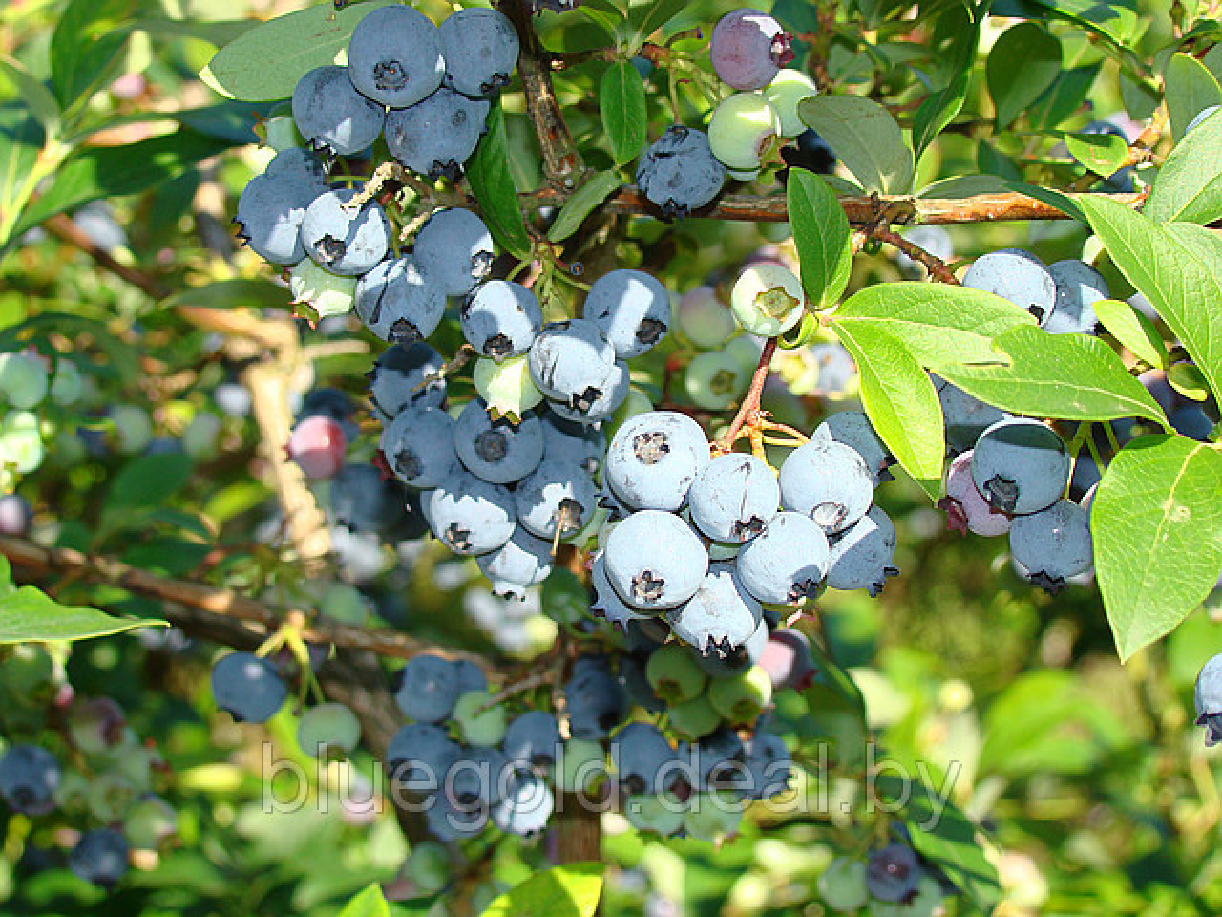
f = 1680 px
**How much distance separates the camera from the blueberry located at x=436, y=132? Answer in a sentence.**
The z-distance from the camera to the blueberry located at x=436, y=132 is 10.4 in.

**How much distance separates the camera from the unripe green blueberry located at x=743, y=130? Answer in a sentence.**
Seen from the camera, the unripe green blueberry located at x=743, y=130 lies at a depth of 11.0 in.

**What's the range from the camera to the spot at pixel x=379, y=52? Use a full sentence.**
The camera's distance to the spot at pixel x=379, y=52 comes out to 10.1 in.

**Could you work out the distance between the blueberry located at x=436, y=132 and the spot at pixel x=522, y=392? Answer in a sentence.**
The 3D distance between the blueberry located at x=436, y=132 and the spot at pixel x=522, y=392 comes to 1.7 in.

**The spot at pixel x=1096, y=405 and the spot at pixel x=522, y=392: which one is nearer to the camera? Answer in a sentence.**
The nearer to the camera, of the spot at pixel x=1096, y=405 and the spot at pixel x=522, y=392, is the spot at pixel x=1096, y=405.

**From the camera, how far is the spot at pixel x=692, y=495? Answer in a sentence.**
The distance from the camera to the spot at pixel x=692, y=495 is 9.7 in.

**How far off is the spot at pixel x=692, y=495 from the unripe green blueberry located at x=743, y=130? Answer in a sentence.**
The actual distance between the unripe green blueberry located at x=743, y=130 and the spot at pixel x=692, y=495 is close to 2.7 in.

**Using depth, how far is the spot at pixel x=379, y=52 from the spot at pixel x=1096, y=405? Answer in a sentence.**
Taking depth into account, the spot at pixel x=379, y=52 and the spot at pixel x=1096, y=405 are 4.6 in apart.

